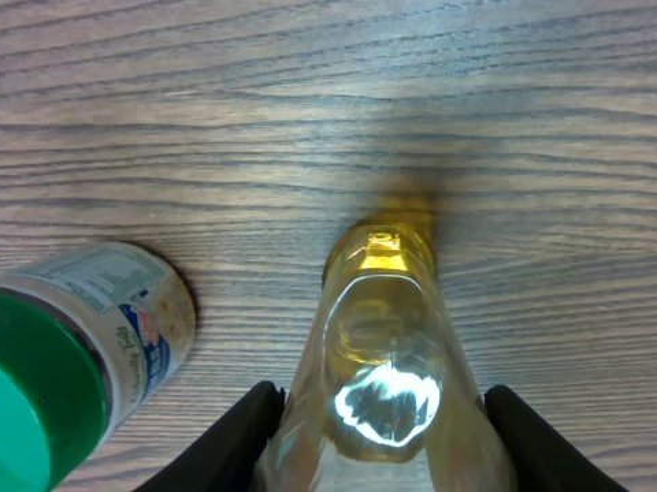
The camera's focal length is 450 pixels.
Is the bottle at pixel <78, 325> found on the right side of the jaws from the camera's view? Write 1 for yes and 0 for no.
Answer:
0
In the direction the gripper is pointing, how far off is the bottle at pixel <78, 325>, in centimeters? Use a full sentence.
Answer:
In the pointing direction, the distance still to close between the jaws and the bottle at pixel <78, 325> is 4.0 cm.
